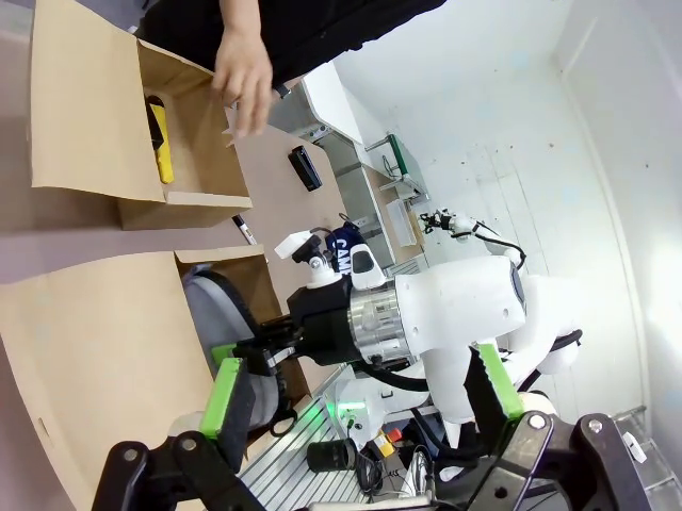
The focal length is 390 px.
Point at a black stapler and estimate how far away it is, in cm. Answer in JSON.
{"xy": [306, 166], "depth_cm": 97.3}
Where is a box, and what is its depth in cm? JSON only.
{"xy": [86, 118], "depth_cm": 28.4}
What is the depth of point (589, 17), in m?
2.067
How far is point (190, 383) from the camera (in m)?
0.351
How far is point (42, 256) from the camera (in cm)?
30.9
